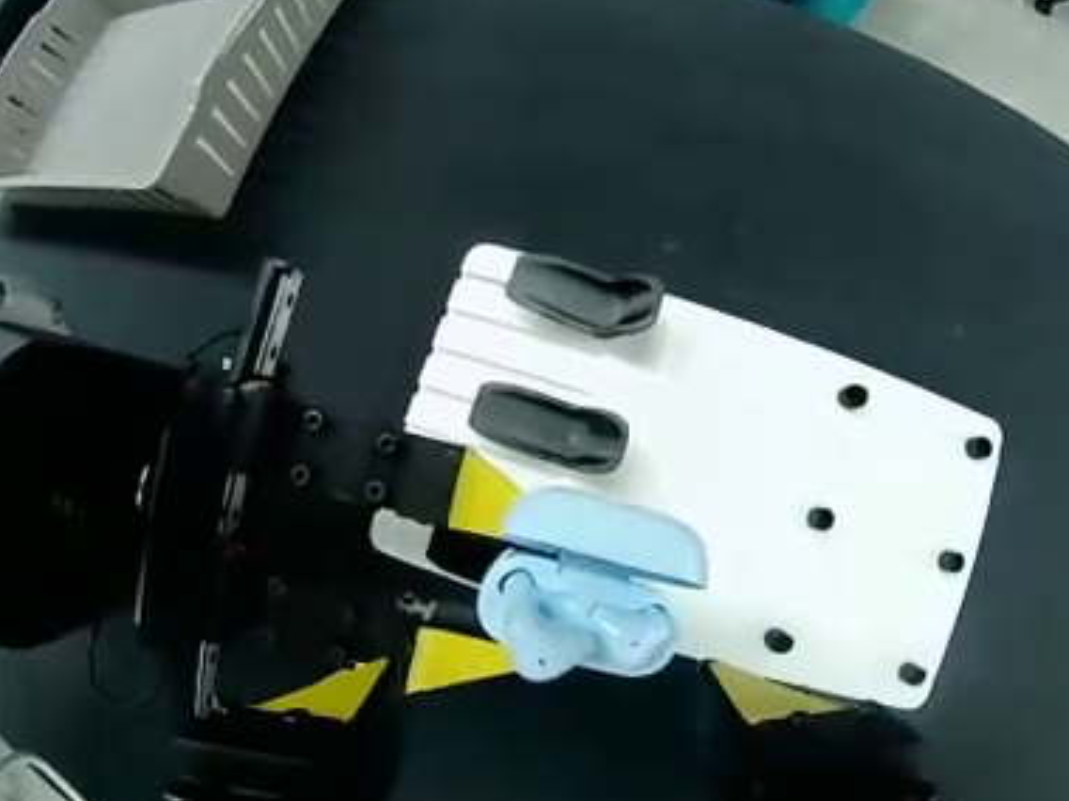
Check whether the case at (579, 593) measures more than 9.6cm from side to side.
No.
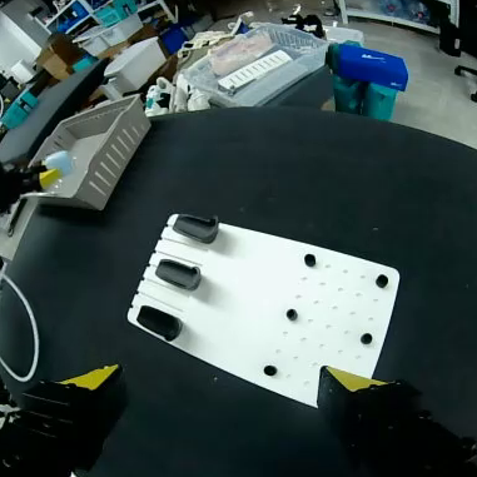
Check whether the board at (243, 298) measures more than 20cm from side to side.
No.
